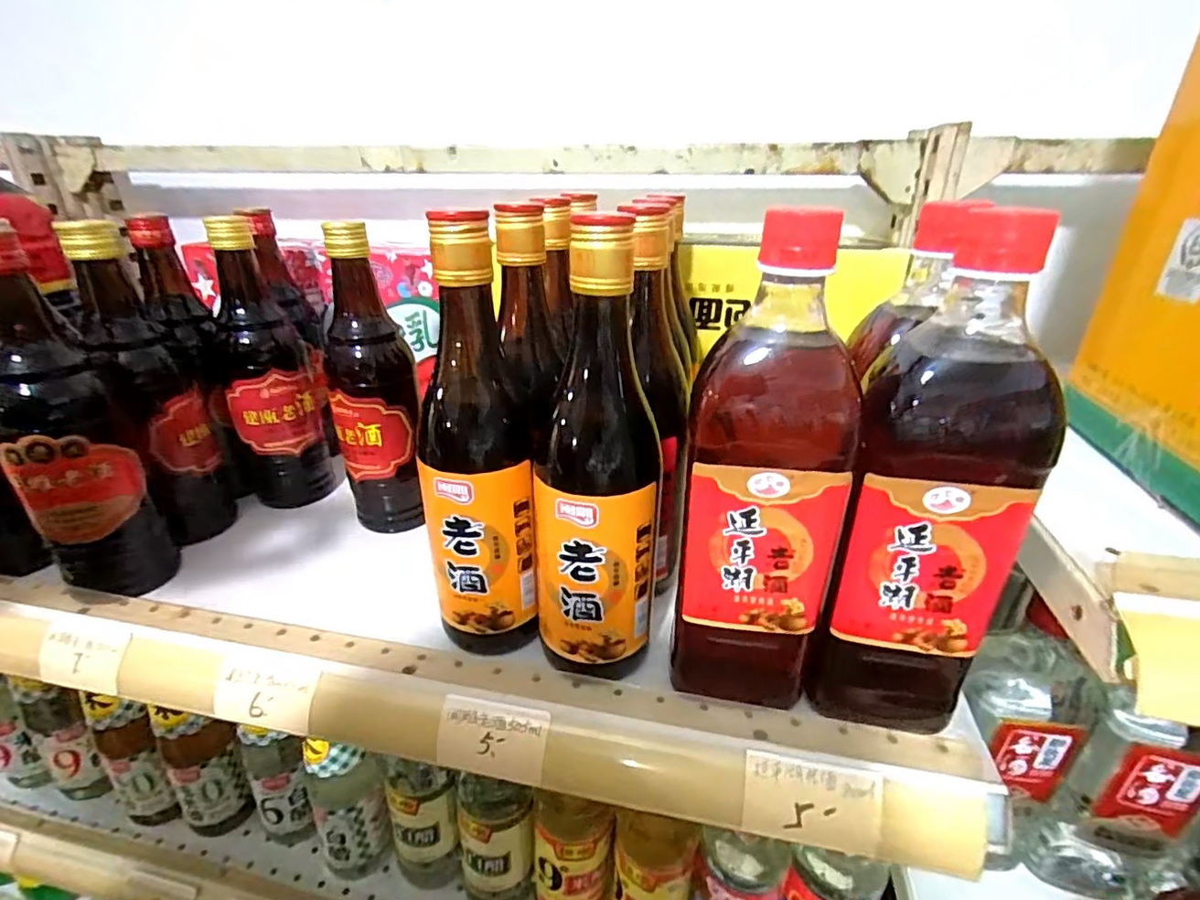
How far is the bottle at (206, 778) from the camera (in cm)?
52.9
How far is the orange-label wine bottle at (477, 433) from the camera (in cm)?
32.0
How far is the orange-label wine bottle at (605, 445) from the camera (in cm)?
30.0
